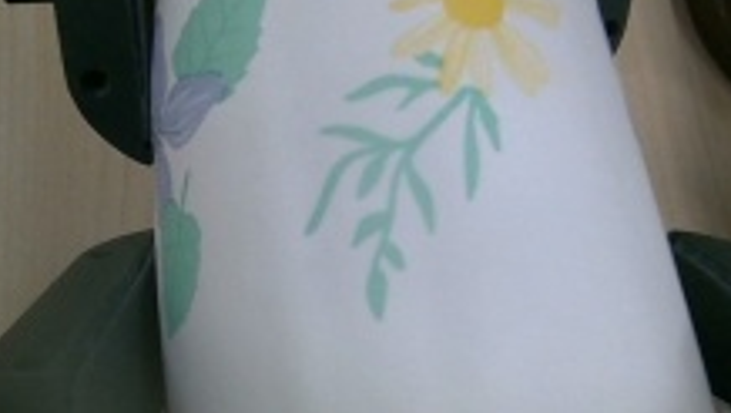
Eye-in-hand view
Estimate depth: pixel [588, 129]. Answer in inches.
It's roughly 2.5 in from the lens.
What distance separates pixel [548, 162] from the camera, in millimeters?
Depth: 59 mm.
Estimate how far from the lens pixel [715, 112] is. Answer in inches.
It's roughly 7.8 in from the lens.
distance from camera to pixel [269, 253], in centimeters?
Approximately 5.7 cm.
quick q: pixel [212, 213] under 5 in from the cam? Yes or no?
yes
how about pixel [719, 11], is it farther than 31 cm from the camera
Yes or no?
no
